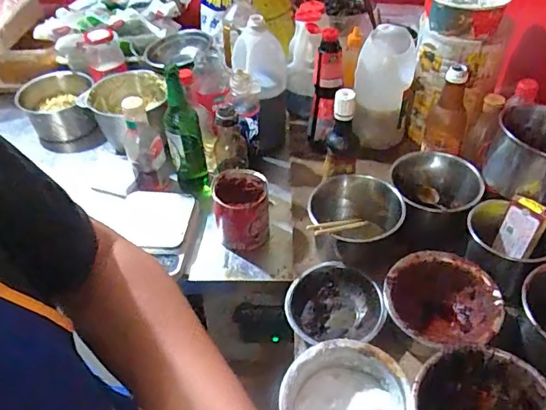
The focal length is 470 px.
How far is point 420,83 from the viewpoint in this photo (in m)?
0.97

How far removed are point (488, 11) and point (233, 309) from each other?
0.75m

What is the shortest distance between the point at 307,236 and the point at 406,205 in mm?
193

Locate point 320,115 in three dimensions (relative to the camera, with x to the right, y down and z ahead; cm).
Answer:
(10.0, -18.6, 97.8)

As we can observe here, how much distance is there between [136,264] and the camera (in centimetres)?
43.6

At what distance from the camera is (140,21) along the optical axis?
1.14 m

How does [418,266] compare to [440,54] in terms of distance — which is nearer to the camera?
[418,266]

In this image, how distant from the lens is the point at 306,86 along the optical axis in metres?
1.06

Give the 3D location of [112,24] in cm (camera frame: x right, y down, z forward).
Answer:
(-39.5, -44.3, 116.9)

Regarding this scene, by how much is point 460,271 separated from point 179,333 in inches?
19.02

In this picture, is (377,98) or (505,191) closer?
(505,191)

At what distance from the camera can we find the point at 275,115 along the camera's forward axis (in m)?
1.19

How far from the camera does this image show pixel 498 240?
0.79m

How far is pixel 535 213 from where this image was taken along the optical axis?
73.1 centimetres

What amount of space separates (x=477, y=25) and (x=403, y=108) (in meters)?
0.21

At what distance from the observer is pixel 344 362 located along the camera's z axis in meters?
0.66

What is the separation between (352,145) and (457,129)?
264 millimetres

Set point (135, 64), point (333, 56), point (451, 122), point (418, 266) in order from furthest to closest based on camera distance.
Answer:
point (135, 64) > point (333, 56) > point (451, 122) > point (418, 266)

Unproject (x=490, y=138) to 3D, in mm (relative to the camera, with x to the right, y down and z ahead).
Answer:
(388, -118, 832)

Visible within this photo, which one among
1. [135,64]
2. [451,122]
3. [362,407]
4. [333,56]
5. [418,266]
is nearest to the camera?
[362,407]

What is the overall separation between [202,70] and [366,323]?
25.05 inches

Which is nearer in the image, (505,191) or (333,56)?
(505,191)

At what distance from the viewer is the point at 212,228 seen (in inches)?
37.22
